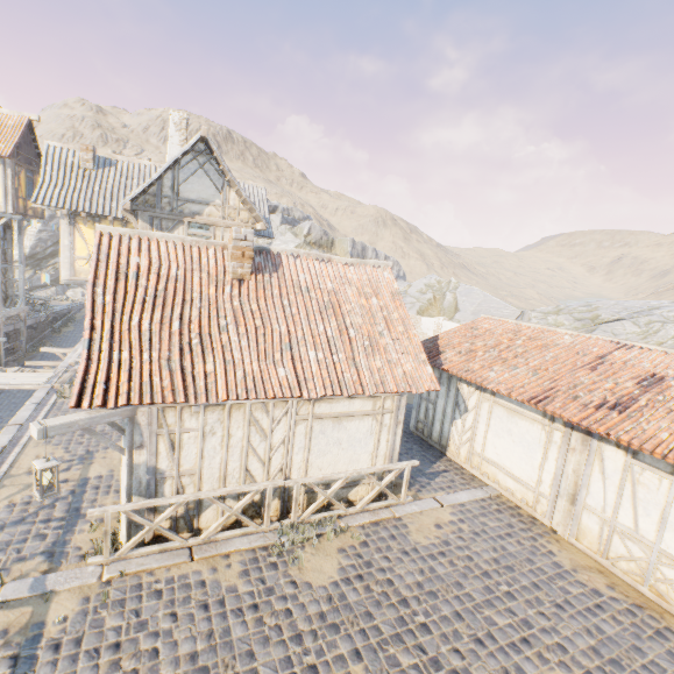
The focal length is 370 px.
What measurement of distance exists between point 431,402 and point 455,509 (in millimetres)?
4219

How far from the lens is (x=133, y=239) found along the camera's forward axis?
840 cm

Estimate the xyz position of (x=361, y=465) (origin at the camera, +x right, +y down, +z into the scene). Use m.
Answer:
(0.58, 3.07, 9.00)

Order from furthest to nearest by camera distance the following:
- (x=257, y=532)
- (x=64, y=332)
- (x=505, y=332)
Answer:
(x=64, y=332)
(x=505, y=332)
(x=257, y=532)

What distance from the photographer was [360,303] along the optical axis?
396 inches

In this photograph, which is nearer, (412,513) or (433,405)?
(412,513)

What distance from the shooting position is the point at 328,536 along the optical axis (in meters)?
7.92

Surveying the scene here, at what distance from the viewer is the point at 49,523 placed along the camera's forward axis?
7.45 m

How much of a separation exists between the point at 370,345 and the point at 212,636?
20.7ft

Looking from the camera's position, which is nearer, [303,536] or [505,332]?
[303,536]

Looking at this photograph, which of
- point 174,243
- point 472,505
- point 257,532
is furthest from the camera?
point 472,505

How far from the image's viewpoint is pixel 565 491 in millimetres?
9041

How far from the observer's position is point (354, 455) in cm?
886

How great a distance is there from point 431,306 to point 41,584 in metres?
33.2

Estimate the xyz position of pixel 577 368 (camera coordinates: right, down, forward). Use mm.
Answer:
(6256, 809, 9822)

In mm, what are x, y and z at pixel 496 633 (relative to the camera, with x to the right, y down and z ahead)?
(2637, 4910, 6282)

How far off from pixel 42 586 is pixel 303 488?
4727mm

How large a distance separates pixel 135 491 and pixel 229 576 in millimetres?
2314

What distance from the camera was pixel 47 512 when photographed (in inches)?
304

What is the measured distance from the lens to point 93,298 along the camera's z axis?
7.19m

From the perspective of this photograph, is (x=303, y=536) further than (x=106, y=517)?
Yes

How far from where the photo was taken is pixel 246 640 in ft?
18.5

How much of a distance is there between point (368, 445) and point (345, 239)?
49293 mm
